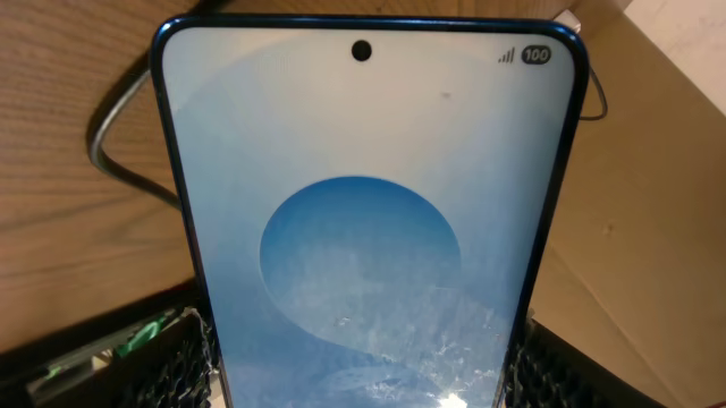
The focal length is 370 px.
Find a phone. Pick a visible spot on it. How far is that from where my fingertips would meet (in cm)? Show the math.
Where the fingertips would meet: at (362, 334), depth ≈ 9.5 cm
Phone: at (369, 132), depth ≈ 7.1 cm
Ahead = object depth - fingertip depth = 7.1 - 9.5 = -2.4 cm
Right of the fingertips ≈ 0.2 cm
Down from the fingertips ≈ -4.8 cm
Distance = √(ahead² + right² + down²) = √((-2.4)² + 0.2² + (-4.8)²) = 5.4 cm
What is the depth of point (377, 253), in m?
0.081
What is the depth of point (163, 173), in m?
0.198
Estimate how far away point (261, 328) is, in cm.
9.1
